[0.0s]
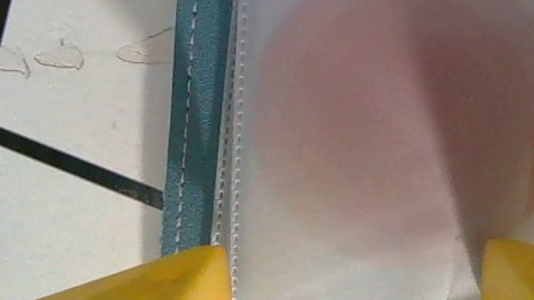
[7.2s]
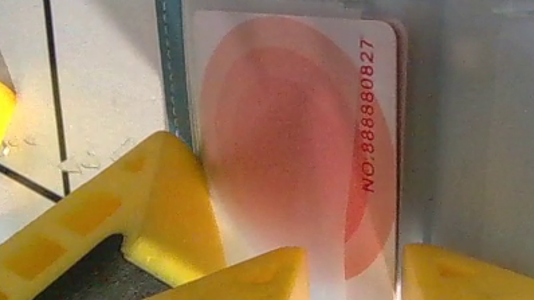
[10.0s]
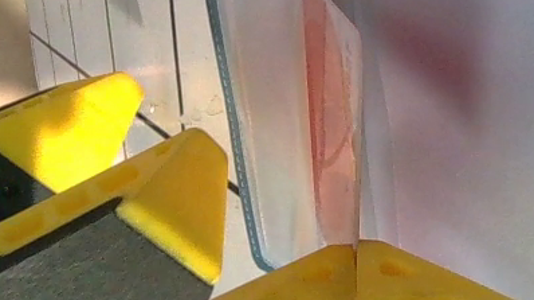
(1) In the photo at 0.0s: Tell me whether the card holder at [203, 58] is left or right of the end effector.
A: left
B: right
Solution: A: left
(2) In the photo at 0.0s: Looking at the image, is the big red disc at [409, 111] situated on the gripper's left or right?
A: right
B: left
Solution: A: right
